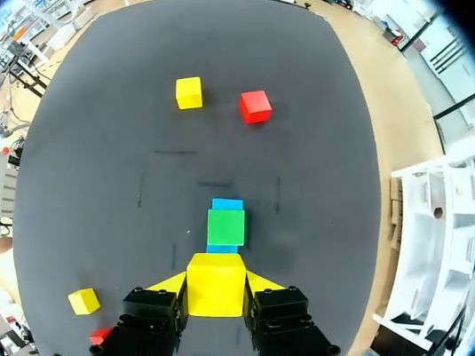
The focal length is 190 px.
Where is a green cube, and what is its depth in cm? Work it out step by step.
Position in the image: (226, 226)
Edge pixels: (208, 228), (245, 228)
Span in pixels = 245 - 208 = 37 px
Actual span ~ 3.0 cm
Depth = focal length * actual span / span in pixels = 190 * 3.0 / 37 = 15.4 cm
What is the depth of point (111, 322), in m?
0.20
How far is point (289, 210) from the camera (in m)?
0.21
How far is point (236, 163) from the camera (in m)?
0.22
